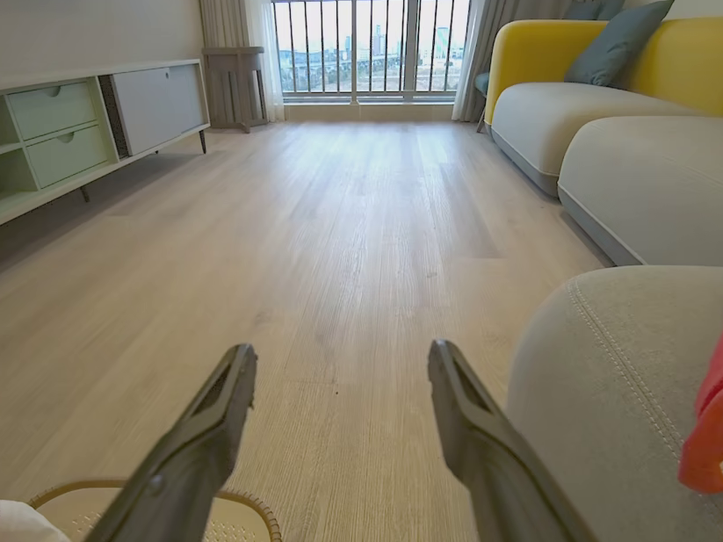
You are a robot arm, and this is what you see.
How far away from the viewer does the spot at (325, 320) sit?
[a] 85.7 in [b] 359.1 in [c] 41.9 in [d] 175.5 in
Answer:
c
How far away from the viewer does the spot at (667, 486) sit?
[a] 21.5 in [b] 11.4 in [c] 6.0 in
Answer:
b
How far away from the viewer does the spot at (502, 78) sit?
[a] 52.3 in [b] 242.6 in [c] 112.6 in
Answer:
c
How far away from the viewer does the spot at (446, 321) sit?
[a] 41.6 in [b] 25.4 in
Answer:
a
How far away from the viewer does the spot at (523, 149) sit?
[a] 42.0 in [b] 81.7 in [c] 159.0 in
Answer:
b
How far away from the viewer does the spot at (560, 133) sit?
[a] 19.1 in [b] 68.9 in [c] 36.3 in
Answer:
b
